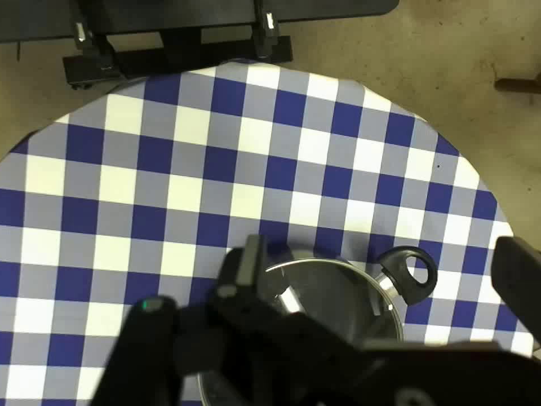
The lid at [328, 298] to point [525, 231], how far? (Unit: centimetres) A rough figure will do. Tell me briefly.
Answer:
I get 115 cm.
How far does point [495, 69] sit from point [456, 360]? (Unit: centimetres) A rough figure will do. Tell me briefly.
Answer:
Approximately 146 cm.
From where the camera is, is the lid at [328, 298] the more distant one compared to point [297, 348]? Answer yes or no.
Answer:
Yes.
Point [344, 253] vs point [525, 231]: is the first one farther from the camera? Answer yes or no.
Answer:
No.
please estimate depth for point [306, 83]
(Unit: centimetres) A rough figure will do. Tell me briefly.
Answer:
Maybe 55 cm.
Which one is closer up, point [456, 360] or point [163, 104]? Tell me briefly.
Answer:
Point [456, 360] sits closer.
